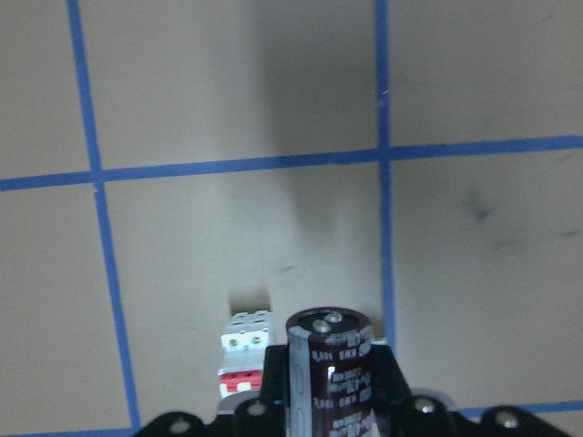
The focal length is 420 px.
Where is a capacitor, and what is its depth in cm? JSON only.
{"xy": [329, 337], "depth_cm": 13.4}
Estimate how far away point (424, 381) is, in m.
0.378
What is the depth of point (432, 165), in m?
0.344
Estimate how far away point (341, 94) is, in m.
0.336
